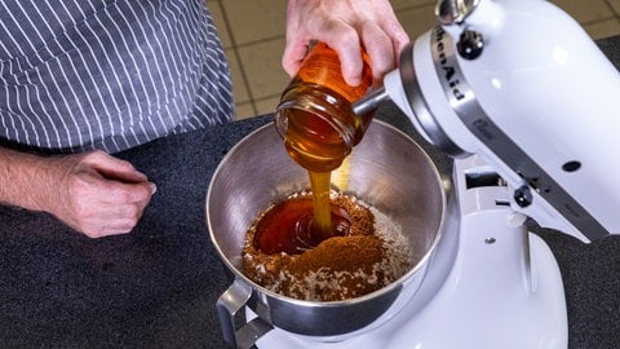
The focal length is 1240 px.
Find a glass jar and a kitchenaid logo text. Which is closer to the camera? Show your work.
Glass jar: at (322, 111), depth: about 106.9 cm
Kitchenaid logo text: at (447, 62), depth: about 95.8 cm
Depths: 95.8 < 106.9
Closer to the camera: kitchenaid logo text
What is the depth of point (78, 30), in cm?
138.1
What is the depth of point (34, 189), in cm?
135.6
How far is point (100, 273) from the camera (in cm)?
128.7
